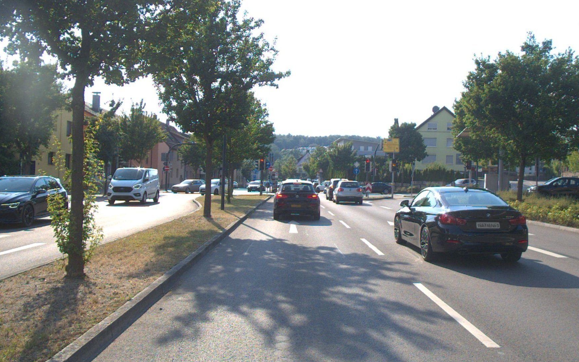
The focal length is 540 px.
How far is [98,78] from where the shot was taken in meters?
7.01

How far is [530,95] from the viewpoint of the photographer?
23.5 metres

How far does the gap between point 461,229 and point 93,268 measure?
608 cm

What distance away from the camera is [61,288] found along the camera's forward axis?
6.60m

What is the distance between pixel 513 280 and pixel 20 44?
769 centimetres

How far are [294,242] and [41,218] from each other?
336 inches

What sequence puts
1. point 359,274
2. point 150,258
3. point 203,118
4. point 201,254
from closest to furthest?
1. point 359,274
2. point 150,258
3. point 201,254
4. point 203,118

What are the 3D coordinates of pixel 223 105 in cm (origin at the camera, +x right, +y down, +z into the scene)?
(-215, -234, 1771)

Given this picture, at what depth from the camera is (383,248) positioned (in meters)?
12.1

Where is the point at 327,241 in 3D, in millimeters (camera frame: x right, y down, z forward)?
(936, 1427, 13349)

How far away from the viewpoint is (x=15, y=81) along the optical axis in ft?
98.9

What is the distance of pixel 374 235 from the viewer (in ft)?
48.6

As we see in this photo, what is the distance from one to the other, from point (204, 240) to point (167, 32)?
15.7ft

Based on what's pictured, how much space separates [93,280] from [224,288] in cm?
172

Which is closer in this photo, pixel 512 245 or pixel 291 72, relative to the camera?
pixel 512 245

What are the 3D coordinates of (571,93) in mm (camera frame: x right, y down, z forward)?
(12467, -3680, 23439)

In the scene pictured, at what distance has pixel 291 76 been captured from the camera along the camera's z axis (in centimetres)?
1854

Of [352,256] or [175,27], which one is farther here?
[352,256]

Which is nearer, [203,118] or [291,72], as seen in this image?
[203,118]

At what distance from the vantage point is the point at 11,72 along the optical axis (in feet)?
97.5

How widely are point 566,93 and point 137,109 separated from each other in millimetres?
41484

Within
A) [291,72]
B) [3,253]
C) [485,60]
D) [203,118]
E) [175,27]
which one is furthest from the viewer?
[485,60]

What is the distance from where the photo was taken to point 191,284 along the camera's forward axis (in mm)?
7874
